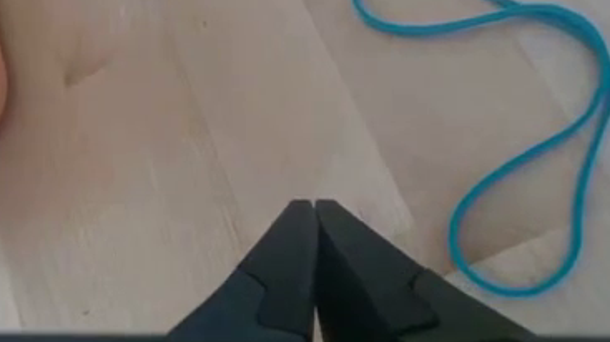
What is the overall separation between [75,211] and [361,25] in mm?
118

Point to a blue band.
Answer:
(529,158)

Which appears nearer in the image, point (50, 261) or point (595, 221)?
point (595, 221)

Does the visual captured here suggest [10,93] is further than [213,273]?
Yes

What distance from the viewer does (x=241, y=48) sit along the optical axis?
178 mm

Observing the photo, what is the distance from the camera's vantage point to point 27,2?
21.2 centimetres

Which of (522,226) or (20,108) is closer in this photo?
(522,226)

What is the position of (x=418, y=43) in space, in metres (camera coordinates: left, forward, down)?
(-0.033, 0.161, -0.038)

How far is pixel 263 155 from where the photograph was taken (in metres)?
0.17

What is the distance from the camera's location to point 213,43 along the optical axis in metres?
0.18

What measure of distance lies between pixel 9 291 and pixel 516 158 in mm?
177

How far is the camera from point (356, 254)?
0.279ft

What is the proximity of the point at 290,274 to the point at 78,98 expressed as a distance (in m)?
0.15

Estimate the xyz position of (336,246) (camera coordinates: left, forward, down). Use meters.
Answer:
(-0.005, 0.088, 0.012)

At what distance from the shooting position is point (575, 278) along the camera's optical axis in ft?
0.46

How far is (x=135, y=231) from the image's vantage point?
17.9 cm

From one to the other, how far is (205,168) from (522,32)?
102 millimetres

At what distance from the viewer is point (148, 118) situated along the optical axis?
184 mm
